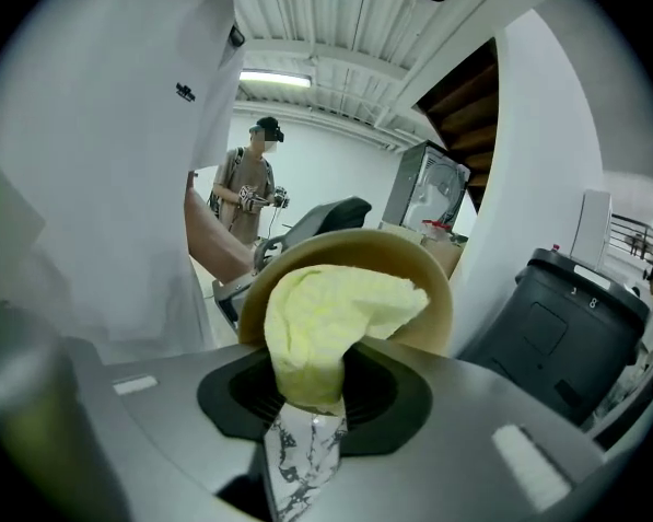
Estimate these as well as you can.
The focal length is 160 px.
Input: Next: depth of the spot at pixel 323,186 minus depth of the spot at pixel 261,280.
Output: About 3.17 metres.
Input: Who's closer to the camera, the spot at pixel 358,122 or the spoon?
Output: The camera can't see the spoon from here.
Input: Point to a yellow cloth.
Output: 330,316
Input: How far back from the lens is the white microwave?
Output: There isn't a white microwave in this view.
